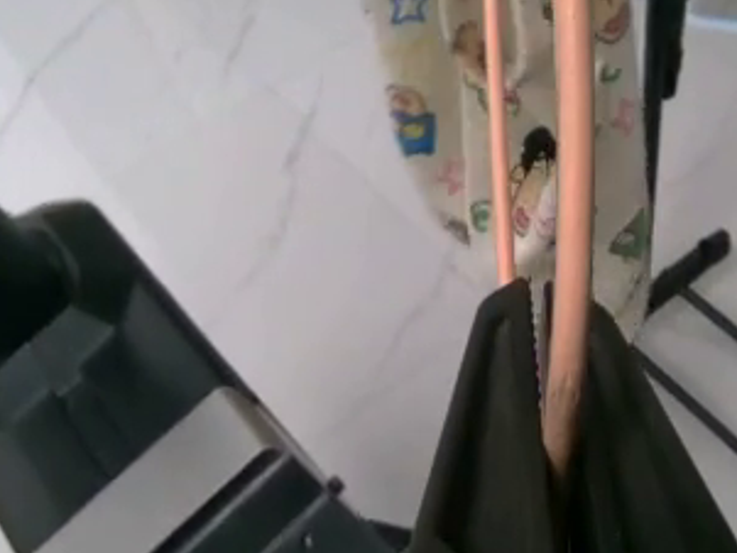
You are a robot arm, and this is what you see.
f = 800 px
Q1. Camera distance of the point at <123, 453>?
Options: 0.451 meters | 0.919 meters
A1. 0.451 meters

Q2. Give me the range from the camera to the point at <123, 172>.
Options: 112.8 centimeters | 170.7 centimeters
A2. 170.7 centimeters

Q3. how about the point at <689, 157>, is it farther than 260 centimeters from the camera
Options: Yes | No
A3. No

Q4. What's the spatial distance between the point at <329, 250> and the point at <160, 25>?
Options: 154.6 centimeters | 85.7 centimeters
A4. 85.7 centimeters

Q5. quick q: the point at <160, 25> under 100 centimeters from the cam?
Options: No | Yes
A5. No

